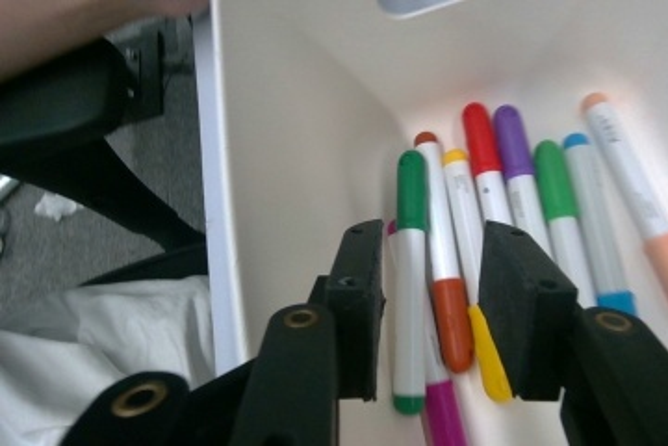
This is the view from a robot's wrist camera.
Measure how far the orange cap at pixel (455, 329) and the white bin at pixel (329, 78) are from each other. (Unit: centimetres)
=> It's about 13.4 centimetres.
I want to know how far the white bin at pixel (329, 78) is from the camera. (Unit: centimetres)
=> The white bin at pixel (329, 78) sits about 18.5 centimetres away.
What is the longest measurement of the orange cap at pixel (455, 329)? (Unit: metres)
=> Approximately 0.045 metres.
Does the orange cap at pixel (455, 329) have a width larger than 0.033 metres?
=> No
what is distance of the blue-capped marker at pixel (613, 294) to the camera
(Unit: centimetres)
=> It's 19.2 centimetres away.
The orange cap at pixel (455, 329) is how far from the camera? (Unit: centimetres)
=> Estimated at 20.0 centimetres.
